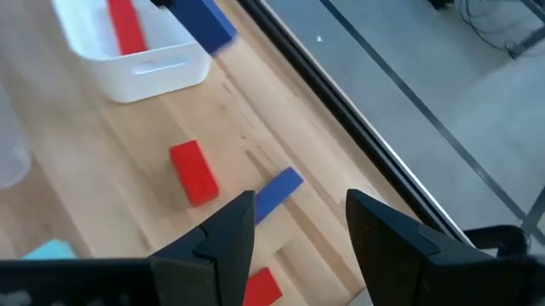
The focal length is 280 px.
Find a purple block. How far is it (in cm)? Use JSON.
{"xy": [277, 193], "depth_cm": 30.7}
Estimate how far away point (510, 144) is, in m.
1.902
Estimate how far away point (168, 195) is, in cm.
28.7
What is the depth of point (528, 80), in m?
2.283
